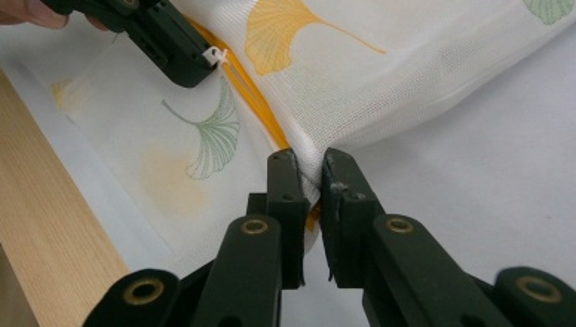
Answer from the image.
Tell me the distance between the camera and the point at x=524, y=140. (in millimetres)
=> 150 mm
Along the optical axis, what's the offset from the point at x=201, y=55 to the point at x=12, y=277, in millimetres?
=> 36 mm
Check: the point at x=506, y=66 nearer than 100 mm to camera?
=> No
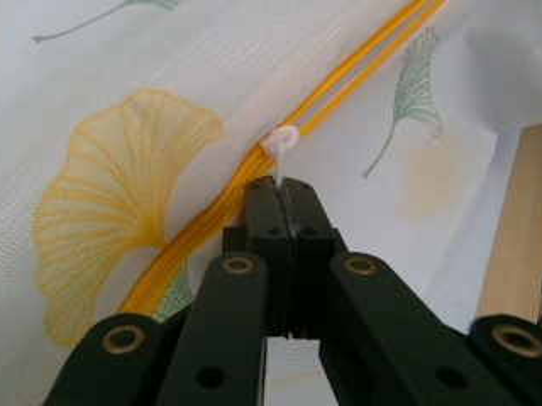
Tell me the distance between the camera and the point at x=442, y=298. (in millimetres)
=> 166 mm
Along the optical axis, what's the offset from the point at x=288, y=192 to the point at x=265, y=82, in millimetres?
=> 31 mm
Check: the point at x=354, y=312 nearer than 130 mm to camera?
=> Yes
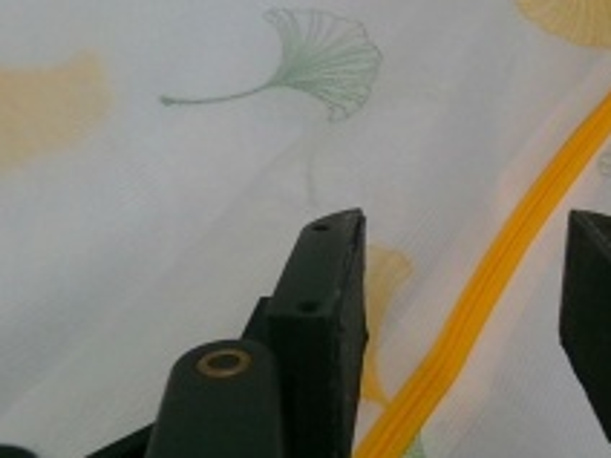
Tell me the distance between the camera and the point at x=445, y=93. (in millimetres)
=> 201 mm
Check: the point at x=33, y=378 nearer than 81 mm to camera?
=> No
